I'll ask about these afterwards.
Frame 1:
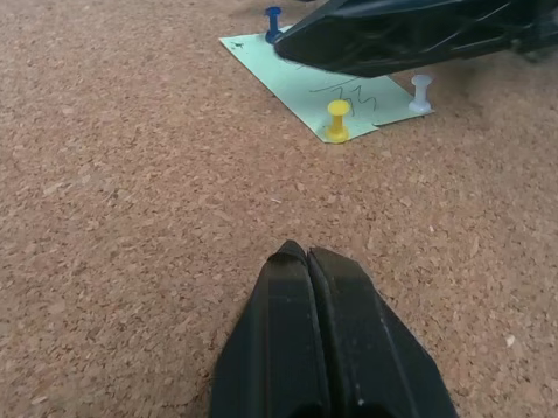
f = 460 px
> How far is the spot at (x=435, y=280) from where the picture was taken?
approx. 11.4cm
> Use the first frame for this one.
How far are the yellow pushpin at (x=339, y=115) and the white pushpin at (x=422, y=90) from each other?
approx. 3.8cm
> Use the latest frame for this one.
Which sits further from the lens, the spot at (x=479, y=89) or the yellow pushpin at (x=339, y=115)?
the spot at (x=479, y=89)
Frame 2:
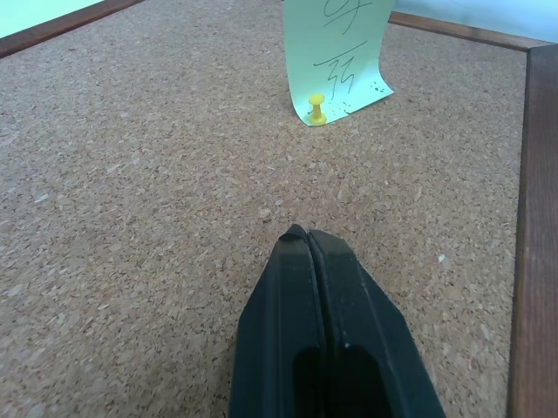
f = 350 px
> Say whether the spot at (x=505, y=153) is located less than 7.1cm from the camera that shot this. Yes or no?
no
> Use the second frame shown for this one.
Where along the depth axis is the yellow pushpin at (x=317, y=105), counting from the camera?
approx. 14.9cm
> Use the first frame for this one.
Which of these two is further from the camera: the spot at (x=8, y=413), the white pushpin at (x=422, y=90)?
the white pushpin at (x=422, y=90)
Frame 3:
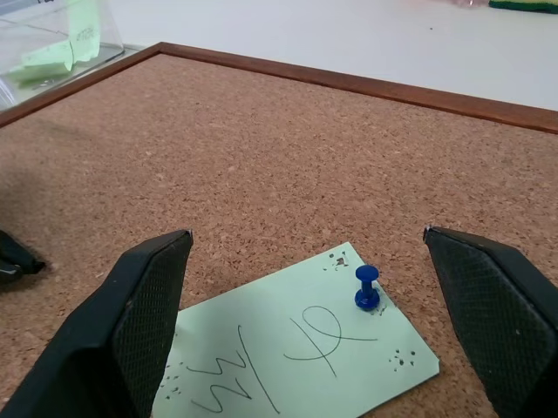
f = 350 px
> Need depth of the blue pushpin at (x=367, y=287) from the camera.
approx. 10.1cm
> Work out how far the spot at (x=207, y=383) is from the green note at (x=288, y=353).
approx. 2.4cm
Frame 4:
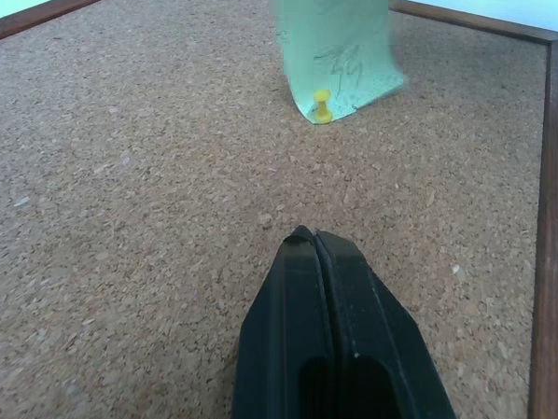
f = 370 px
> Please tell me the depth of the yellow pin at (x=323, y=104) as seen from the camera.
approx. 15.0cm
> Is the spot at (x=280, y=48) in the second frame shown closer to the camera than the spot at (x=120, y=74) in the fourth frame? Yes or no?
no
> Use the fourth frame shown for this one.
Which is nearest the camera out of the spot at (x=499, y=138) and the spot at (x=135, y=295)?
the spot at (x=135, y=295)
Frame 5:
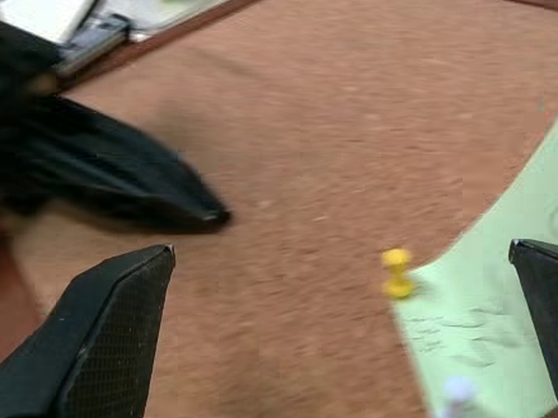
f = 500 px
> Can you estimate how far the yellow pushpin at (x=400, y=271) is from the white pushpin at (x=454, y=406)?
approx. 3.6cm
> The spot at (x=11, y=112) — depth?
approx. 16.9cm
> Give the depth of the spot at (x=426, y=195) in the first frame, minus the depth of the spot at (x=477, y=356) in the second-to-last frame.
4.8cm
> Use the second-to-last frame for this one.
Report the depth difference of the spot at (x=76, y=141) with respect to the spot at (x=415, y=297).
approx. 3.9cm
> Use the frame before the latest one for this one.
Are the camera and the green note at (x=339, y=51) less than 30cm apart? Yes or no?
yes
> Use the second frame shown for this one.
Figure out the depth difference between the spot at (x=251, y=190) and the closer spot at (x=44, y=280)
approx. 2.6cm
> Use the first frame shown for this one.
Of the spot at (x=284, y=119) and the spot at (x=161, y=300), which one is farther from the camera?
the spot at (x=284, y=119)
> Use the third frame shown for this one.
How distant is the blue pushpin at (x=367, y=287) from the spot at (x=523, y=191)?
approx. 8.3cm
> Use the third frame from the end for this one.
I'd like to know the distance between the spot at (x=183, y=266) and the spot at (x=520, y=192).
approx. 13.0cm
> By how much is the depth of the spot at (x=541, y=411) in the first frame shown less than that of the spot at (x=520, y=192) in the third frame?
4.0cm
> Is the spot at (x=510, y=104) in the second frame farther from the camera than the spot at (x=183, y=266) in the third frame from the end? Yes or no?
yes
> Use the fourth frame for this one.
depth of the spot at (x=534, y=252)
approx. 10.9cm
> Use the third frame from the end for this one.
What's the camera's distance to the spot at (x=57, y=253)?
approx. 13.8cm
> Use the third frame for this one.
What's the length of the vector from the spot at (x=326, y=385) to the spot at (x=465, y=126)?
approx. 14.3cm
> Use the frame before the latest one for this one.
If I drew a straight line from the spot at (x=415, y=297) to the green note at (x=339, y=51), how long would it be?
approx. 9.6cm
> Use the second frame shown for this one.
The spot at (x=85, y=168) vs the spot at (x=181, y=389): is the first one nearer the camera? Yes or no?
no
